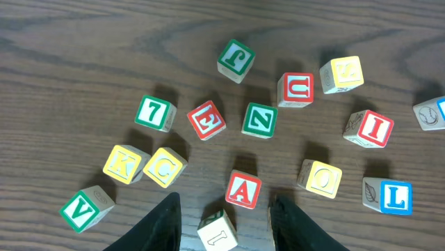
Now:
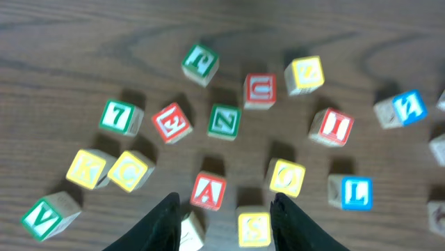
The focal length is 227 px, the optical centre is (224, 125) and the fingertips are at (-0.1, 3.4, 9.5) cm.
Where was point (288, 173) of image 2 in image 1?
[325, 175]
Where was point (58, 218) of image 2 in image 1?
[95, 211]
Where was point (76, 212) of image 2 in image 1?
[110, 206]
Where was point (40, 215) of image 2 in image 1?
[78, 208]
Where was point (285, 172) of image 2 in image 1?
[321, 173]
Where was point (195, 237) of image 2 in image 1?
[230, 235]
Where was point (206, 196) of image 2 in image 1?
[241, 194]
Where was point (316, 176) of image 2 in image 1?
[350, 178]
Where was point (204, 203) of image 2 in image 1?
[239, 201]
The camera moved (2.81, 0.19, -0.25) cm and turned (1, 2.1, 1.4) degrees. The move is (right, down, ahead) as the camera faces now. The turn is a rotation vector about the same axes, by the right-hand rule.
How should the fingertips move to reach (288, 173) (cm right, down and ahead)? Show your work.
In image 1: (325, 175)
Lens distortion: small
Corrected for the turn = (325, 175) rotated by (-1, -2.1, -1.4) degrees = (317, 176)
Shift in x = 317 - 288 = 29 px
Pixels from centre = 317 - 224 = 93 px
Depth = (focal length * move right - pixels from centre * move ahead) / shift = (227 * 2.81 - 93 * (-0.25)) / 29 = (637.87 - (-23.25)) / 29 = 661.12 / 29 = 22.8 cm
Right of the camera = (x - centre x) * depth / focal length = (288 - 224) * 22.8 / 227 = 6.4 cm
Down from the camera = (y - centre y) * depth / focal length = (173 - 125) * 22.8 / 227 = 4.8 cm
From the fingertips = (right, down, depth) - fingertips = (6.4, 4.8, 22.8) - (-0.1, 3.4, 9.5) = (6.5, 1.4, 13.3) cm
Is that point where the fingertips would close? no
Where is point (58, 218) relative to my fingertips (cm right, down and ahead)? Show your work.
In image 1: (95, 211)
Lens distortion: small
Corrected for the turn = (95, 211) rotated by (-1, -2.1, -1.4) degrees = (85, 221)
Shift in x = 85 - 58 = 27 px
Pixels from centre = 85 - 224 = -139 px
Depth = (focal length * move right - pixels from centre * move ahead) / shift = (227 * 2.81 - (-139) * (-0.25)) / 27 = (637.87 - 34.75) / 27 = 603.12 / 27 = 22.3 cm
Right of the camera ≈ -16.5 cm
Down from the camera ≈ 9.3 cm
From the fingertips = (right, down, depth) - fingertips = (-16.5, 9.3, 22.3) - (-0.1, 3.4, 9.5) = (-16.4, 5.9, 12.8) cm
Is that point where the fingertips would close? no
